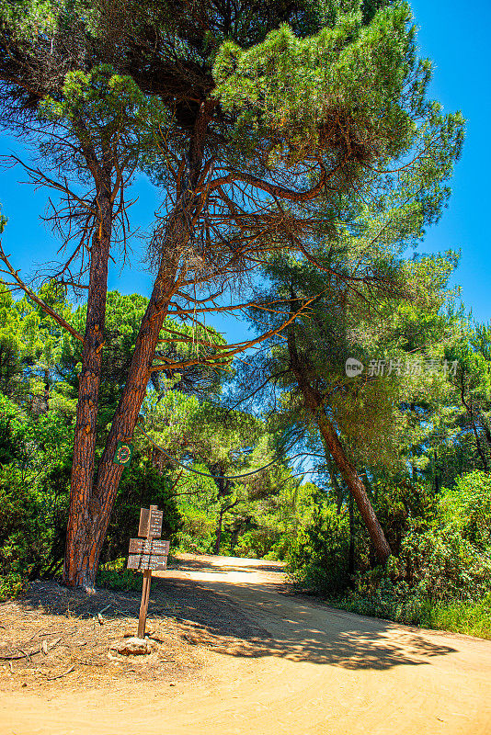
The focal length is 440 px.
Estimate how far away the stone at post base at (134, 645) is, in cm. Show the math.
Edges: (116, 647), (151, 647)
True span ≈ 30.4 cm
Span in pixels = 151 − 116 = 35 px
Depth = focal length × true span ÷ span in pixels = 440 × 30.4 ÷ 35 = 382.2 cm
